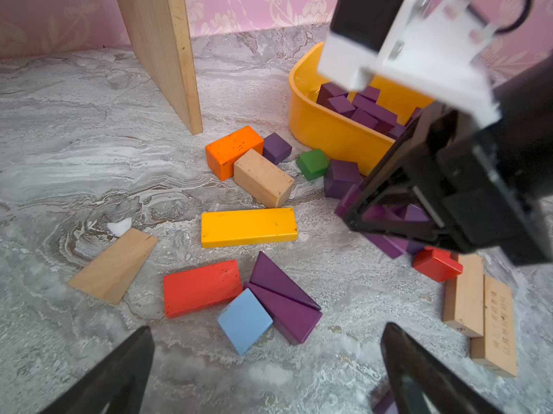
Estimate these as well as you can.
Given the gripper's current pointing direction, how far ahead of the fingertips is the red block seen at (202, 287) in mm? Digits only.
77
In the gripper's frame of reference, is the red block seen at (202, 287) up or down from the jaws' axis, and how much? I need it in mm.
53 down
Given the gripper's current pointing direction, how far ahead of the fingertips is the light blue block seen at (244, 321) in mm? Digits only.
50
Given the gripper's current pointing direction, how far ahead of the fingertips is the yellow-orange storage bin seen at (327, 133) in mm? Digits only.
206
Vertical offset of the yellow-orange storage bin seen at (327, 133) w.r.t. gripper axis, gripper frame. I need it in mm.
35 up
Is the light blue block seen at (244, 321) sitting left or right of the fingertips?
left
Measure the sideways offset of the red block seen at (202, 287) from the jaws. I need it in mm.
54 left
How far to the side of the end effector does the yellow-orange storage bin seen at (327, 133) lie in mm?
67 right
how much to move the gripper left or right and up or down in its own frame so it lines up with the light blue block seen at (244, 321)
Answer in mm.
17 left / 56 down
